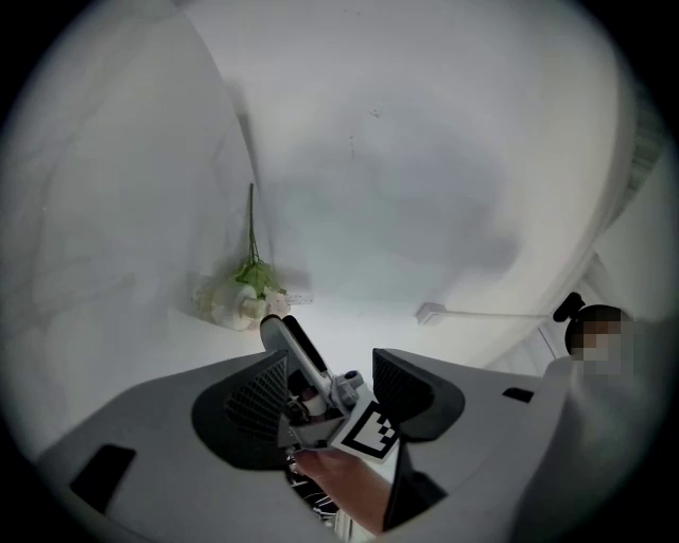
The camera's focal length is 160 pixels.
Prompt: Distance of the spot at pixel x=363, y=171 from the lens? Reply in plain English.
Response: The depth is 30.9 cm.

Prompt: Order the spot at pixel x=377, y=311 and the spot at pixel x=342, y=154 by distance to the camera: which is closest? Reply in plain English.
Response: I'd say the spot at pixel x=342, y=154.

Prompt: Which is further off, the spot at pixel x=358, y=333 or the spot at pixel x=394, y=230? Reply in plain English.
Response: The spot at pixel x=358, y=333 is the more distant one.

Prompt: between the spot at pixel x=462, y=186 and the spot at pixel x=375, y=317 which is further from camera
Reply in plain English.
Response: The spot at pixel x=375, y=317 is further away.

